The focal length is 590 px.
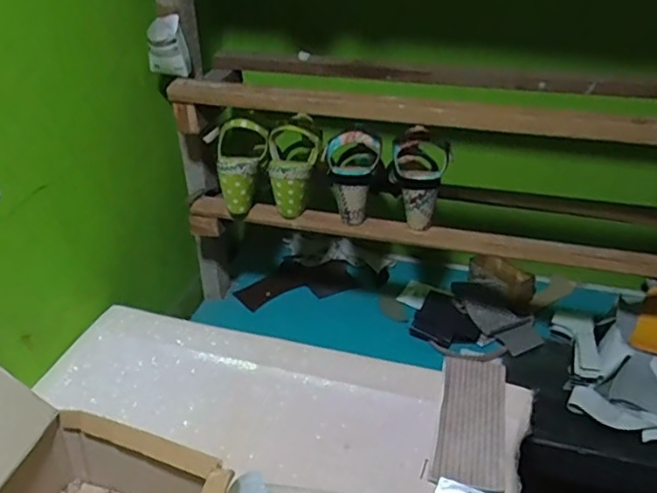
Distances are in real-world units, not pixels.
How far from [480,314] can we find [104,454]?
0.677m

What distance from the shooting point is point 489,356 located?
1.019 meters

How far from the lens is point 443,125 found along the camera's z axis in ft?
2.601

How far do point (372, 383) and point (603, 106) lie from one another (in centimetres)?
53.3

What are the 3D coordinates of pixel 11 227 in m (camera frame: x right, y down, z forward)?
(-0.372, -0.022, 0.690)

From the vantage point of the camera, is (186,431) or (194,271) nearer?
(186,431)

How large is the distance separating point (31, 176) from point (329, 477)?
49.9 cm

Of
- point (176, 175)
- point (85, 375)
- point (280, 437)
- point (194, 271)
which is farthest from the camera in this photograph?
point (194, 271)

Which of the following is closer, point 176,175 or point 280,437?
point 280,437

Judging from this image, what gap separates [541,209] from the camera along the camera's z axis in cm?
101.3

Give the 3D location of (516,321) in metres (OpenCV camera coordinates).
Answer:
(0.343, 0.136, 1.068)

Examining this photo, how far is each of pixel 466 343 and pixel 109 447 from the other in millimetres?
628

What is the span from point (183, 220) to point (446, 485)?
66.0cm

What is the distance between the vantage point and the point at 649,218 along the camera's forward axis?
3.174ft

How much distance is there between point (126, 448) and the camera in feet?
1.926

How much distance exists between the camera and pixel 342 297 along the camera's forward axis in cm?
116.7

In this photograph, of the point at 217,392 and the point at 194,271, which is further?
the point at 194,271

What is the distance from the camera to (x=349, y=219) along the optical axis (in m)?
0.897

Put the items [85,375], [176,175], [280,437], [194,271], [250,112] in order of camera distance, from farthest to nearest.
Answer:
[194,271] > [176,175] > [250,112] > [85,375] > [280,437]

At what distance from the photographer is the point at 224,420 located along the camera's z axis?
0.726m

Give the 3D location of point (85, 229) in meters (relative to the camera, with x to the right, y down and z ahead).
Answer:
(-0.337, -0.024, 0.813)

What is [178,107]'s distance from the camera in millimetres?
880

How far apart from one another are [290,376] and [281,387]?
2.1 centimetres
